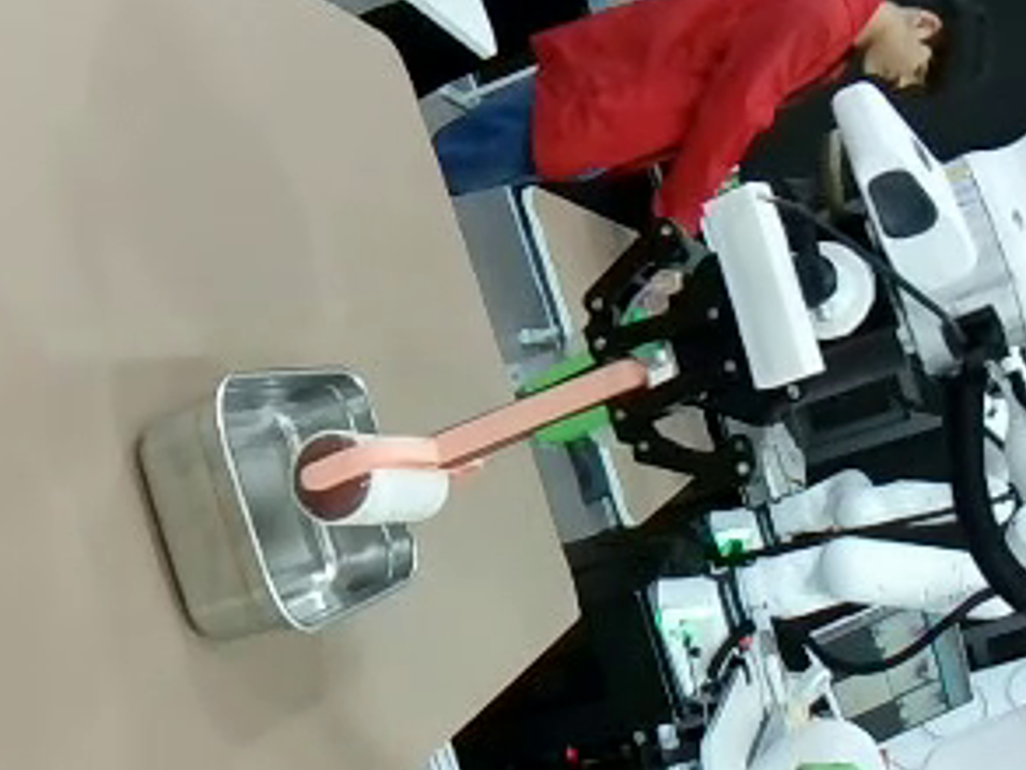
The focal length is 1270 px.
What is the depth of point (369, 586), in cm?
68.4
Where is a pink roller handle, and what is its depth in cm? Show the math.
Pixel: (456, 449)
Endpoints: (301, 490), (648, 381)
Size in the image = √((648 − 301)² + (490 − 381)²) = 364 px
Actual size ≈ 17.0 cm
Depth = focal length × actual size ÷ size in the image = 1270 × 17.0 ÷ 364 = 59.3 cm
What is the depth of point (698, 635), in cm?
211.3
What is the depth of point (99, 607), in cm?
53.3
